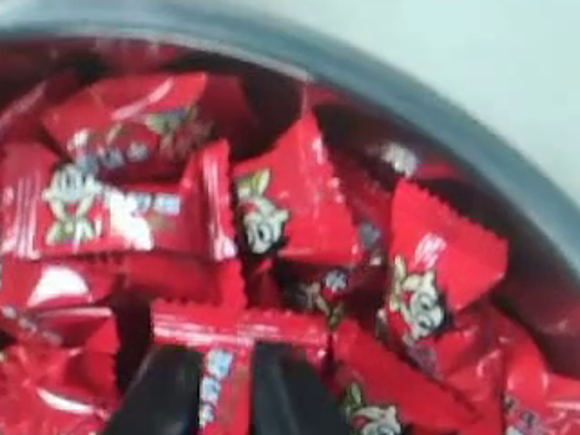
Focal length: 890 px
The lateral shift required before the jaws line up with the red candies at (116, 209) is 1.9 cm left.
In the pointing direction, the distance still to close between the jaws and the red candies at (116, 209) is 4.5 cm.
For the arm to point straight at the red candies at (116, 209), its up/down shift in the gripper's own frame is 1.0 cm up.
